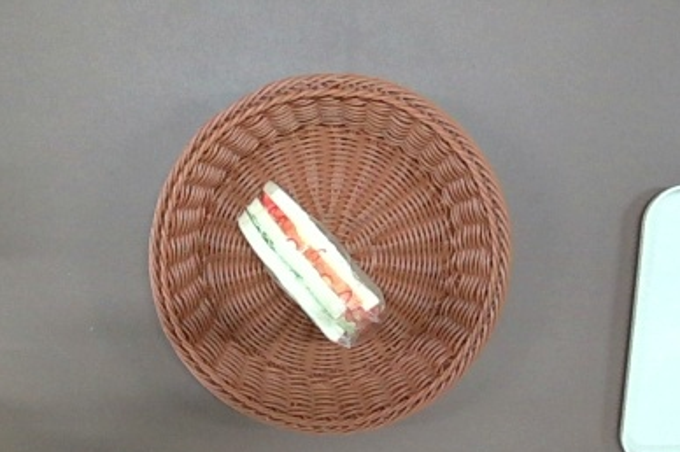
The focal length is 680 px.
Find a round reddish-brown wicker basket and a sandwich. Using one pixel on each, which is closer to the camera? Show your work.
Round reddish-brown wicker basket: pixel (207, 340), depth ≈ 58.4 cm
Sandwich: pixel (309, 261), depth ≈ 51.0 cm
Depths: 51.0 < 58.4
Closer to the camera: sandwich
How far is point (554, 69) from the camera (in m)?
0.575
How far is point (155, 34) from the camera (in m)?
0.560
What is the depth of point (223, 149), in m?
0.548
